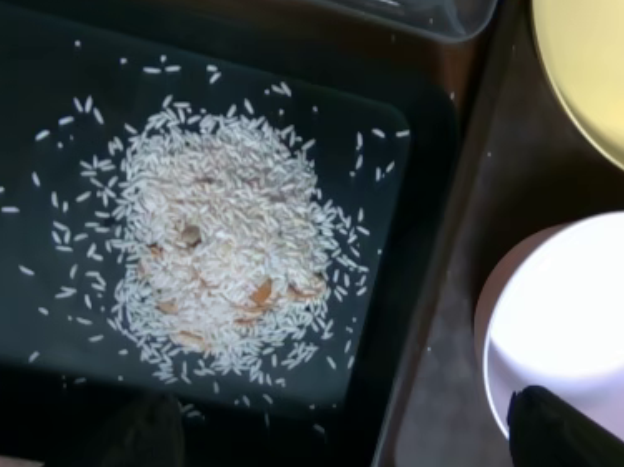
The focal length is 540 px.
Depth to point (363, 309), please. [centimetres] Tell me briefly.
In this image, the depth of point (363, 309) is roughly 26.2 centimetres.
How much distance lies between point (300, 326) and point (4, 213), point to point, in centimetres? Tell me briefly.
The Euclidean distance from point (300, 326) to point (4, 213) measures 14.2 centimetres.
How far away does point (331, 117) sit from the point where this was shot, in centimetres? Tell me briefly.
From the viewpoint of this photo, point (331, 117) is 24.8 centimetres away.
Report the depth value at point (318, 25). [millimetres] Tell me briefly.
Looking through the camera, point (318, 25) is about 240 millimetres away.
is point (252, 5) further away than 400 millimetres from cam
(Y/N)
N.
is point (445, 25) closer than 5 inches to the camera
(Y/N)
N.
